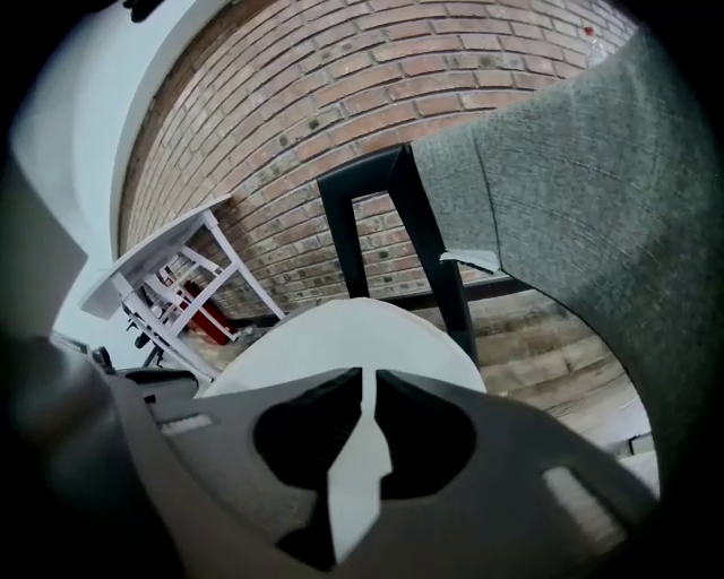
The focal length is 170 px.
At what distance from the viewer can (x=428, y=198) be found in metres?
0.13

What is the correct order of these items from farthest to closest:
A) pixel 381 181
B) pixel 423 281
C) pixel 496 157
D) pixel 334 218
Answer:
pixel 423 281
pixel 334 218
pixel 381 181
pixel 496 157

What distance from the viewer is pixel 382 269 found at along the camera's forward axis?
2.171 ft

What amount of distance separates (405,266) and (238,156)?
0.73 m

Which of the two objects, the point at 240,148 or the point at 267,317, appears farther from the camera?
the point at 267,317

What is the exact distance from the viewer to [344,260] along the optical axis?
23.2 cm

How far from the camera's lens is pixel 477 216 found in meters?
0.11

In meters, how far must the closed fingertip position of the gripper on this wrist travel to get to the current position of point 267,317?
1.12

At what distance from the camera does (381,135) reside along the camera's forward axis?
0.37m

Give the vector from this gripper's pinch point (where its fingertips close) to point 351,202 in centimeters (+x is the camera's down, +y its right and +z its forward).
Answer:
(-14.4, -0.8, 7.1)

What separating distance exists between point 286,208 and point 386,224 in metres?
0.35

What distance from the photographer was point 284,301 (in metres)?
0.89

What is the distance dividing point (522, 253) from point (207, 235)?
3.552ft

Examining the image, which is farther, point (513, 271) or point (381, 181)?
point (381, 181)

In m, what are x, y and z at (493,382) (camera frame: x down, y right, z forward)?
(0.321, 0.425, 0.438)

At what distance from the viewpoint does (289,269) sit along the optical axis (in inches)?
28.68

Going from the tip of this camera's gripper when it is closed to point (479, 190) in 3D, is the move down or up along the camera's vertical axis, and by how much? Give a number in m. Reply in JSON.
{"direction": "up", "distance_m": 0.117}

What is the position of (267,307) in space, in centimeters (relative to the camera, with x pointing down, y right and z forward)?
(13.2, -58.4, 94.7)

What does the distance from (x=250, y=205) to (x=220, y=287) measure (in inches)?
27.76

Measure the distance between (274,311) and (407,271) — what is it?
0.60 metres

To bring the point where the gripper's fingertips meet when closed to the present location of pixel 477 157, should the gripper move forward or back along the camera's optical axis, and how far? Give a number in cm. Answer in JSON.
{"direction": "back", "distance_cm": 2.5}

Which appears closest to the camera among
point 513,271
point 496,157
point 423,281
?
point 496,157

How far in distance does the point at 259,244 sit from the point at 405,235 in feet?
1.96

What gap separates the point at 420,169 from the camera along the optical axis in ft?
0.39

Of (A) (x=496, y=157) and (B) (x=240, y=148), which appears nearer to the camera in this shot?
(A) (x=496, y=157)

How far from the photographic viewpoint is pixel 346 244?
0.21 metres

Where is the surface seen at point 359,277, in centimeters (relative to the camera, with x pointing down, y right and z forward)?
(-1.1, -0.8, 24.8)
